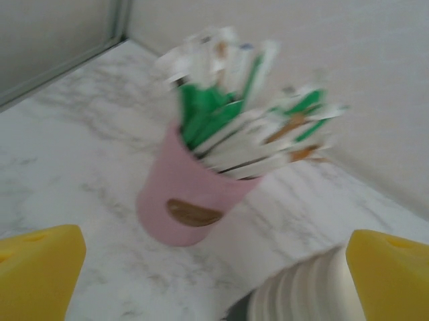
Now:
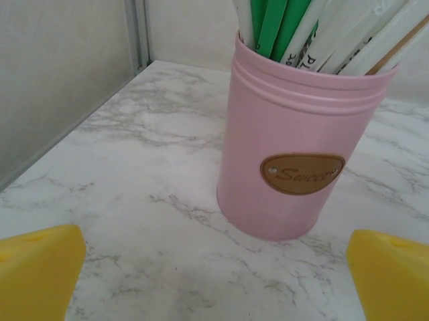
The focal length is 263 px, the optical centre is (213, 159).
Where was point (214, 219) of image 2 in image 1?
[129, 217]
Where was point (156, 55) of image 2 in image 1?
[131, 33]
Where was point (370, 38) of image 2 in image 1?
[242, 165]
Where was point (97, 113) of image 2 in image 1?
[56, 85]
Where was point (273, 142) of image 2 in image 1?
[177, 193]
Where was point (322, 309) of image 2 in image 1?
[181, 300]
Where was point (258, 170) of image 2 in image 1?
[165, 202]
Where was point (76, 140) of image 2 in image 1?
[29, 110]
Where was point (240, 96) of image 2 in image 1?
[165, 154]
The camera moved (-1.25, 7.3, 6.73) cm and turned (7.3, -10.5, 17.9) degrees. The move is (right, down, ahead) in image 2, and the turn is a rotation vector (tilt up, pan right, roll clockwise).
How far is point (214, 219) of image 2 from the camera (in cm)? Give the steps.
Same point in image 1: (129, 217)
Lens distortion: small
Corrected for the turn = (129, 217) rotated by (-7.3, 10.5, -17.9) degrees = (204, 266)
Disparity in y = 266 - 219 = 47 px
Pixels from centre = 266 - 159 = 107 px
Depth = (focal length * move down - pixels from centre * move ahead) / disparity = (263 * 7.3 - 107 * 6.73) / 47 = (1919.9 - 720.11) / 47 = 1199.79 / 47 = 25.5 cm
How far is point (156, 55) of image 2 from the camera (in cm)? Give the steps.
Same point in image 1: (131, 33)
Lens distortion: small
Corrected for the turn = (131, 33) rotated by (-7.3, 10.5, -17.9) degrees = (157, 97)
Disparity in y = 97 - 55 = 42 px
Pixels from centre = 97 - 159 = -62 px
Depth = (focal length * move down - pixels from centre * move ahead) / disparity = (263 * 7.3 - (-62) * 6.73) / 42 = (1919.9 - (-417.26)) / 42 = 2337.16 / 42 = 55.6 cm
